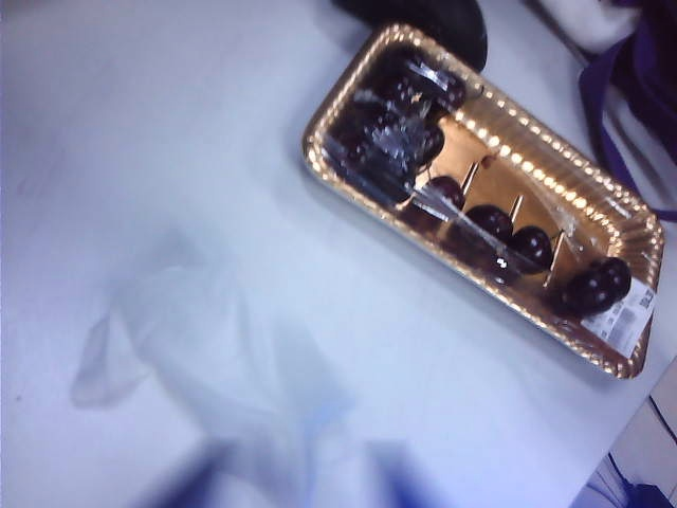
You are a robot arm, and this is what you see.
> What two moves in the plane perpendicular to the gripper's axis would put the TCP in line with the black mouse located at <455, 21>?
7.5 cm right, then 6.1 cm up.
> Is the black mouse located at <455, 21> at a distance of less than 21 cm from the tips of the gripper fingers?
No.
